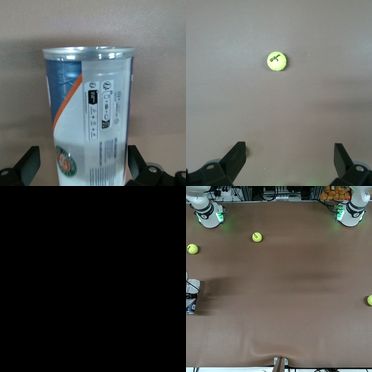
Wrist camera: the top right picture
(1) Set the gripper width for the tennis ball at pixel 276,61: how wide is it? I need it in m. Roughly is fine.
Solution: Around 0.07 m across.
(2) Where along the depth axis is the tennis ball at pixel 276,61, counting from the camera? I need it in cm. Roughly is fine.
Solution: 52 cm, roughly.
